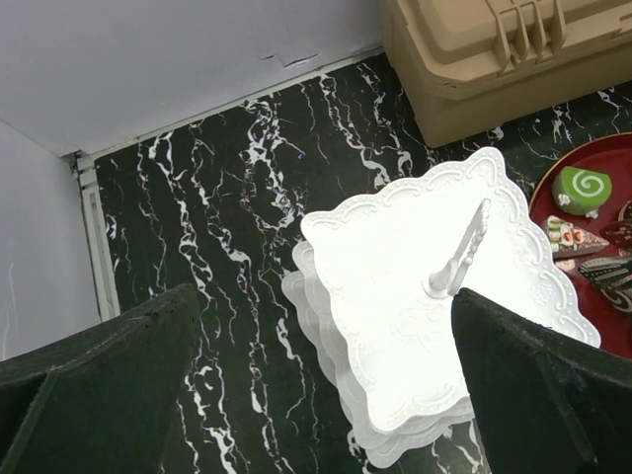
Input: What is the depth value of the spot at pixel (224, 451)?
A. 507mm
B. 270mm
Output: A.
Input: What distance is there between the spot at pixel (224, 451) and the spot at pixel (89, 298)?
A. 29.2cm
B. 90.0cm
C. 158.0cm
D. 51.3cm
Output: A.
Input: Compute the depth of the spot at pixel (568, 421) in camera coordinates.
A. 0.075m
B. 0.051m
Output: A.
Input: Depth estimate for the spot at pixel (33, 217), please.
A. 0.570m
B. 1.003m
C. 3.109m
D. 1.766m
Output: A.
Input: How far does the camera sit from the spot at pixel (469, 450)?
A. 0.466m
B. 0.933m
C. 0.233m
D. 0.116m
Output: A.
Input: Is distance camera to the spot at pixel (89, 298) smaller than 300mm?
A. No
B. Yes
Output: A.
